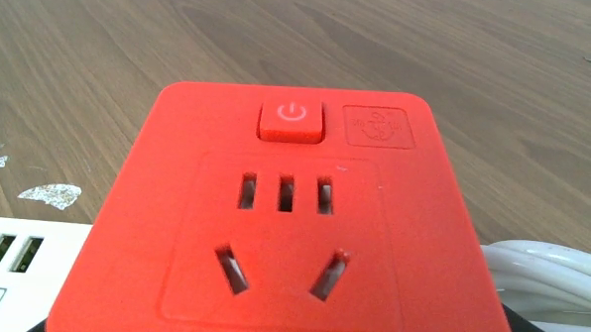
In a camera coordinate system whose z axis points into the scene, would the white power strip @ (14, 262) sit at a lower z than the red cube socket?
(A) no (B) yes

A

Does a rightward nudge carry the white power strip away from the centre or toward the centre of the image?
(A) toward the centre (B) away from the centre

A

If a tool sits on the right side of the white power strip in the camera's view and pushes it sideways, will the white power strip move away from the gripper?
(A) yes (B) no

A

Suppose both were swapped for identical balls at the same spots. Which ball would appear tinier, the white power strip or the red cube socket?
(A) the red cube socket (B) the white power strip

B

